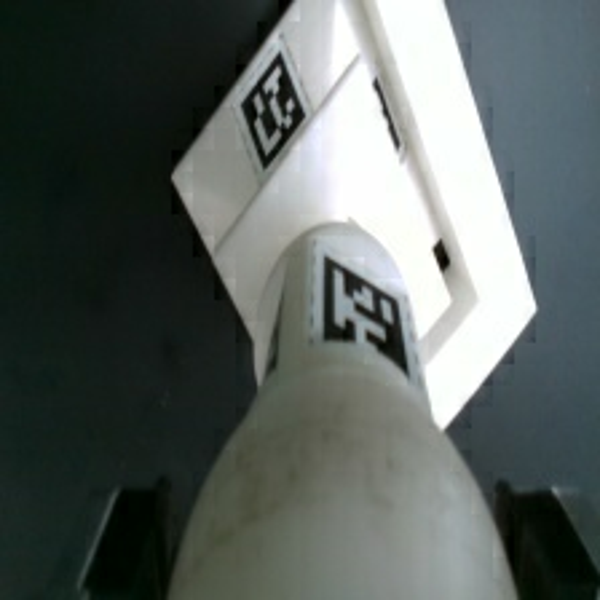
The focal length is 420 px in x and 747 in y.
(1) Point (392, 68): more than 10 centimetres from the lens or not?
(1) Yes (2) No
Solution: (1) Yes
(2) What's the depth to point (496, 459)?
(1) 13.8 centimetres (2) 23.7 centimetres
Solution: (2) 23.7 centimetres
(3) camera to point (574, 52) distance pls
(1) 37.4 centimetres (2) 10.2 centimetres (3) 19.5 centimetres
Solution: (3) 19.5 centimetres
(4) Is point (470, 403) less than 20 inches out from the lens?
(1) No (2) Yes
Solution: (2) Yes
